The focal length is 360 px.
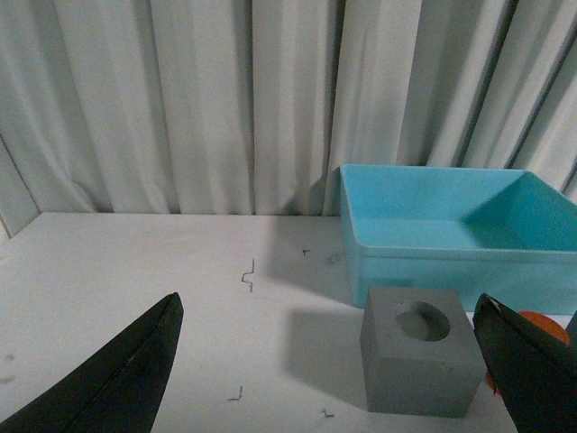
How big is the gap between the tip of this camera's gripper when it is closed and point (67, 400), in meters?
0.062

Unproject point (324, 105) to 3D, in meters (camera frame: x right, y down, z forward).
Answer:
(0.054, -0.174, 0.541)

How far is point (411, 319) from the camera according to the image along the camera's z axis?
13.68 inches

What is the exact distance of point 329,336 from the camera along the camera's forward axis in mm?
424

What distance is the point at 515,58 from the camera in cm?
51.2

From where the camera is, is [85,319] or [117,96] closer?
[85,319]

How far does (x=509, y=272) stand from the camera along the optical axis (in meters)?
0.416

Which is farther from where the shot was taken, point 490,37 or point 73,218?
point 73,218

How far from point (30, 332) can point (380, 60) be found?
568mm

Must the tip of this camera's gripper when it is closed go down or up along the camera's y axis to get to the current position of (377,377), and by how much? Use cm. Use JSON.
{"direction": "down", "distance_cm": 11.5}

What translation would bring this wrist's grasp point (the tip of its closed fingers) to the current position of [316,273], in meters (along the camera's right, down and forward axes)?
(0.032, 0.054, 0.418)

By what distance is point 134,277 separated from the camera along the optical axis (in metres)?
0.506

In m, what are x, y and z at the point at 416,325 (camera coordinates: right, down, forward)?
(0.123, 0.099, 0.342)

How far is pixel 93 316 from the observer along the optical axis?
0.445 m

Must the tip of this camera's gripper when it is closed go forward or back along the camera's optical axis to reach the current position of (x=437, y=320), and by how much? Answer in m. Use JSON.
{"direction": "forward", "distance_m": 0.237}

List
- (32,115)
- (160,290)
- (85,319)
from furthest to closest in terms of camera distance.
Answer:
(32,115)
(160,290)
(85,319)

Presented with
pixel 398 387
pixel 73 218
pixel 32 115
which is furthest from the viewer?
pixel 73 218

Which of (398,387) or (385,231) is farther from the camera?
(385,231)

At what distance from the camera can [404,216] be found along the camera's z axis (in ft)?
2.107

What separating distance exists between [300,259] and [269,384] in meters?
0.212

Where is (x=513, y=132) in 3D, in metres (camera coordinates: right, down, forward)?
(0.364, -0.145, 0.576)

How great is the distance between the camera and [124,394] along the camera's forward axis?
0.072 meters

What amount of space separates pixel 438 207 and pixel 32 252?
26.28 inches

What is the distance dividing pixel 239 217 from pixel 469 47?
0.441 meters

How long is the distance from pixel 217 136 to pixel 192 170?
74mm

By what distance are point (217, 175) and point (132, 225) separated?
6.74 inches

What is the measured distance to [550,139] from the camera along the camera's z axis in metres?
0.579
